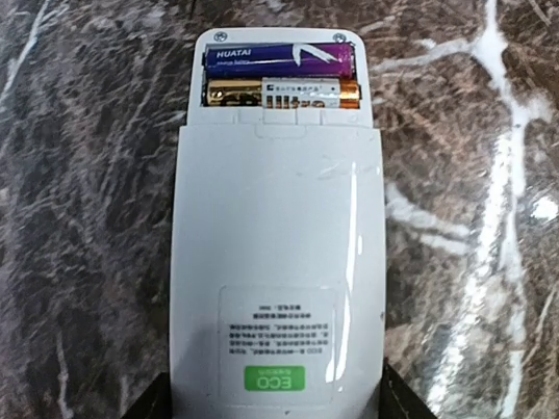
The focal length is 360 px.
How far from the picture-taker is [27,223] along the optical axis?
130 millimetres

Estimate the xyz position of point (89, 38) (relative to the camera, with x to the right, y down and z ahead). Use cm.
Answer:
(-8.8, -7.9, 13.6)

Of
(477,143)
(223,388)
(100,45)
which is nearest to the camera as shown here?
(223,388)

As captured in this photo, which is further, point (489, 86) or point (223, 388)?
point (489, 86)

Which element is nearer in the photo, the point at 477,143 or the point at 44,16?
the point at 477,143

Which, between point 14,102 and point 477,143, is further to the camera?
point 14,102

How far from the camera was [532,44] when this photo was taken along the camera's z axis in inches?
3.89

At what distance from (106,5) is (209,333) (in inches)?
6.02

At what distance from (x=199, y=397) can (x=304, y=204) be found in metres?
0.06

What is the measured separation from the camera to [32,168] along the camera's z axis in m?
0.13

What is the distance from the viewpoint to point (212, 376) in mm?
80

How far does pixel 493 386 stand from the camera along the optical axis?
0.296 feet

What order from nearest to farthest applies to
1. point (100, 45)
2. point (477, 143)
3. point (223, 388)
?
point (223, 388) < point (477, 143) < point (100, 45)

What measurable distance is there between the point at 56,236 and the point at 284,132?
10.3 cm

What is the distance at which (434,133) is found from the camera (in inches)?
4.07

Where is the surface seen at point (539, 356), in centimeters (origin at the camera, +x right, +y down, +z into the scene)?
(8.5, 4.8, 8.8)

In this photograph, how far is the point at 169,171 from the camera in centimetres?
11.9

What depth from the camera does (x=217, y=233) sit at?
86 millimetres

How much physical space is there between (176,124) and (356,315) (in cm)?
8.7

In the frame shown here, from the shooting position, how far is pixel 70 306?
0.12 m

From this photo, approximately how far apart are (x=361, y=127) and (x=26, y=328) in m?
0.16

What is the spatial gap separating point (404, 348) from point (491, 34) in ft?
0.36

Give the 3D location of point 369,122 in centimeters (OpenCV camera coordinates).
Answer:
(2.4, -2.3, 9.3)
